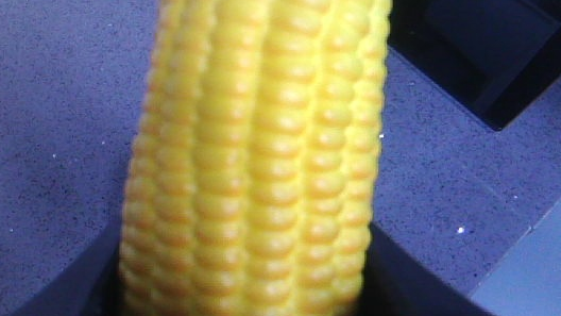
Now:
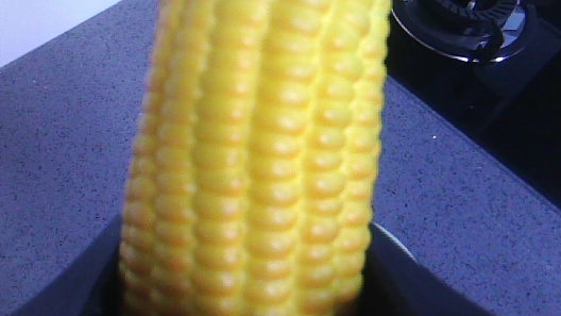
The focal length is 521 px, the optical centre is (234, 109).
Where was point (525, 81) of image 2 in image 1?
[466, 15]
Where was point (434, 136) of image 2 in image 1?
hidden
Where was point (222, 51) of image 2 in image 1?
moved
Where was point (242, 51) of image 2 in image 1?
moved
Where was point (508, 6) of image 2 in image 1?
out of view
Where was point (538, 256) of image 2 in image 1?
[456, 156]
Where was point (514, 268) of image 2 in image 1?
[433, 164]
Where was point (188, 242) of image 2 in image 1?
moved
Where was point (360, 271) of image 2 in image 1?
on the gripper
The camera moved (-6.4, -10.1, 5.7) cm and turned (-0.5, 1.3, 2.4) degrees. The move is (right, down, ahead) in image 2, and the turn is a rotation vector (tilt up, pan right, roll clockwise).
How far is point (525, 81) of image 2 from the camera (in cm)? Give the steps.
In image 1: (466, 15)
Lens distortion: small
Without the rotation = (466, 15) rotated by (0.5, -1.3, -2.4) degrees = (448, 2)
Parallax in y = 2 - 81 = -79 px
Pixels from centre = 2 - 109 = -107 px
Depth = (focal length × move down - pixels from centre × move ahead) / parallax = (521 × (-10.1) - (-107) × 5.7) / (-79) = (-5262.1 - (-609.9)) / (-79) = -4652.2 / (-79) = 58.9 cm
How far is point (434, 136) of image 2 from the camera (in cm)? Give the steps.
In image 1: hidden, so can't triangulate
Depth by eye ≈ 54.8 cm
